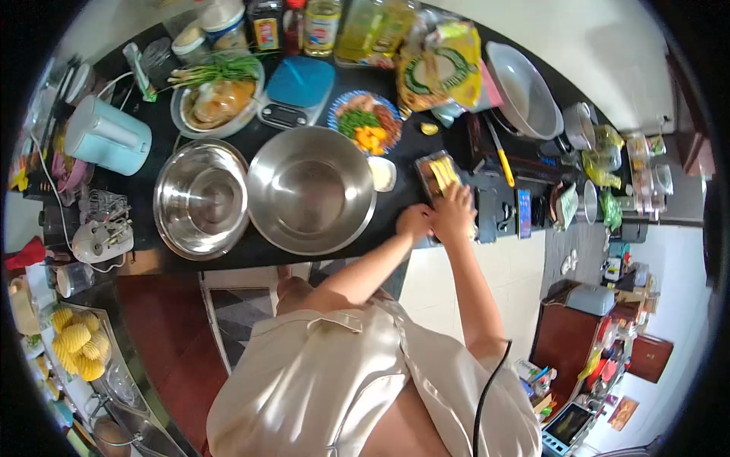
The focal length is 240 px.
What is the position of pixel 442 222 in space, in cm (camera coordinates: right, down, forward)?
(15.9, -2.3, 46.0)

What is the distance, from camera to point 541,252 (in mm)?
1793

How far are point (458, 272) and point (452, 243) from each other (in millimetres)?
57

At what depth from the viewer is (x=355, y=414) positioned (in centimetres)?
15.5

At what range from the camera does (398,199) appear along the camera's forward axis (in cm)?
53.9

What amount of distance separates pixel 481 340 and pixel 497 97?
48.6 centimetres

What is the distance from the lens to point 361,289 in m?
0.430

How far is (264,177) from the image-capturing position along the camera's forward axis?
1.352 ft

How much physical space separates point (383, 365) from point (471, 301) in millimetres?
245

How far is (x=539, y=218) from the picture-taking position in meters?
0.680

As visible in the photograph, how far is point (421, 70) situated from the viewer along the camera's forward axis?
0.428 meters

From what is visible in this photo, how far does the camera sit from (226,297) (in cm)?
118.8

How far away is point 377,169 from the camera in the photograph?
1.693 feet

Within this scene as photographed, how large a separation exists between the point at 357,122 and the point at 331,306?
1.293ft

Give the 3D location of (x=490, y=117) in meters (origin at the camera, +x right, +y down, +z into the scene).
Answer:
(0.335, -0.309, 0.500)

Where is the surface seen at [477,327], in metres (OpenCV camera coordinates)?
(0.208, 0.172, 0.372)
